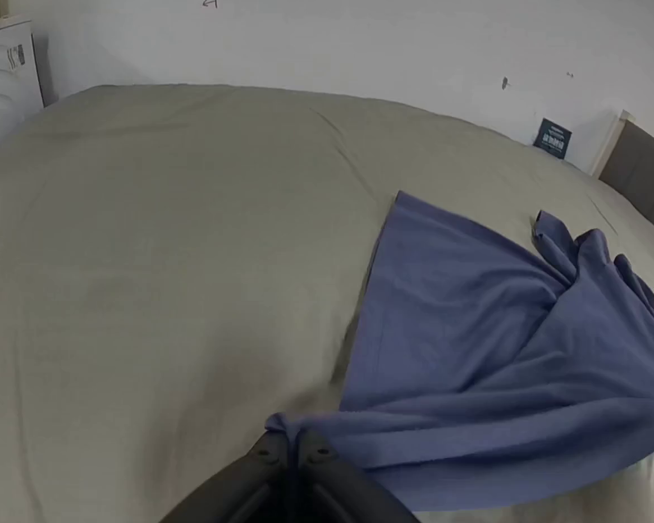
From the camera, how far is point (85, 304) (mm)? Answer: 201mm
Could you estimate how far point (360, 221) is from the camera (mm)? Answer: 340mm
Is point (295, 352) more distant from the camera than 350mm? Reply YES or NO. Answer: NO
